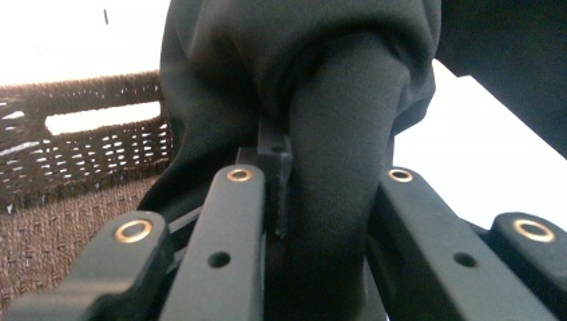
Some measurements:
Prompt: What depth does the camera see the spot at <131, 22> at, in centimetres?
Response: It's about 137.9 cm away.

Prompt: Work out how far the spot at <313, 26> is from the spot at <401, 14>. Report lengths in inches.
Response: Estimated: 0.9 in.

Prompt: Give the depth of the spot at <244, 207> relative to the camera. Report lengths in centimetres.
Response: The spot at <244, 207> sits about 6.8 cm away.

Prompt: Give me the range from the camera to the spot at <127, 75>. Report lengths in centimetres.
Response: 20.8 cm or so.

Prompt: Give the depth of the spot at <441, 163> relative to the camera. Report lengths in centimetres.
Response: Depth: 44.2 cm.

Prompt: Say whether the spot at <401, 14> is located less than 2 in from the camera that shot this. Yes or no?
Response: no

